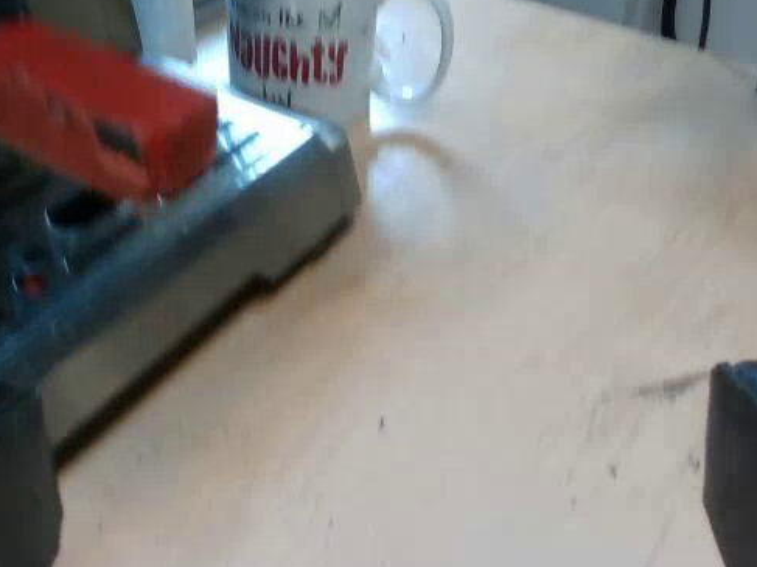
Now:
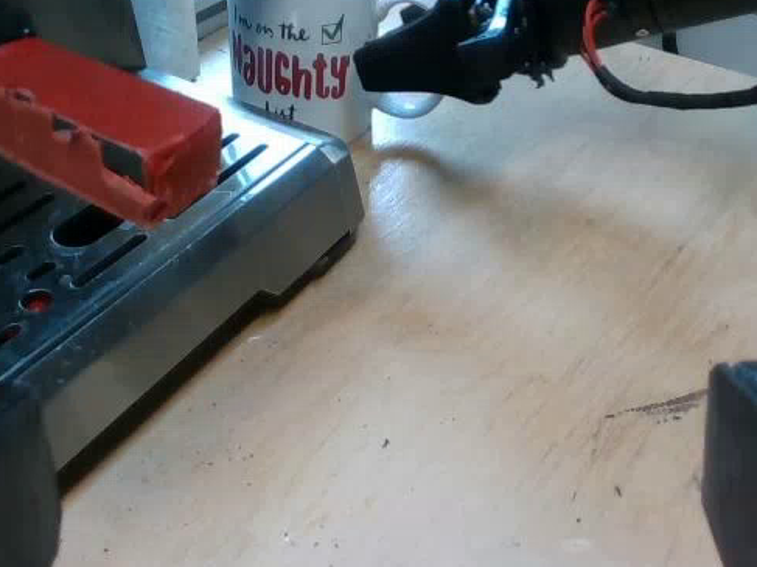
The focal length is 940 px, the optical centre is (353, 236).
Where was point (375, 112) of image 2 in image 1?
[373, 98]
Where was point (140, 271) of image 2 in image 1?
[138, 254]
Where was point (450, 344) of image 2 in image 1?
[446, 327]
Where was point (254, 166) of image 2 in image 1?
[249, 152]
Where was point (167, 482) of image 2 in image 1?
[164, 463]
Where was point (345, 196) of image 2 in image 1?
[343, 181]
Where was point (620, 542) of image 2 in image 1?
[614, 523]
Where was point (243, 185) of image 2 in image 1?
[239, 170]
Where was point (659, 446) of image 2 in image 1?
[653, 428]
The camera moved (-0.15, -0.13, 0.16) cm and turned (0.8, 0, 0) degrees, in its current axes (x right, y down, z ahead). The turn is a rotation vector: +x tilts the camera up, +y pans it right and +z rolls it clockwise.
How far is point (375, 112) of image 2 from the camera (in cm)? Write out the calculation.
In image 1: (373, 98)
Lens distortion: small
Without the rotation = (373, 98) rotated by (-0.8, 0, 0) degrees = (373, 111)
Disparity in x = 373 - 375 = -2 px, too small to triangulate
Depth by eye ≈ 55.7 cm
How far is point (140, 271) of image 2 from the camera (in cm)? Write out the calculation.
In image 1: (138, 254)
Lens distortion: small
Without the rotation = (138, 254) rotated by (-0.8, 0, 0) degrees = (138, 267)
Disparity in y = 267 - 271 = -4 px, too small to triangulate
Depth by eye ≈ 34.5 cm
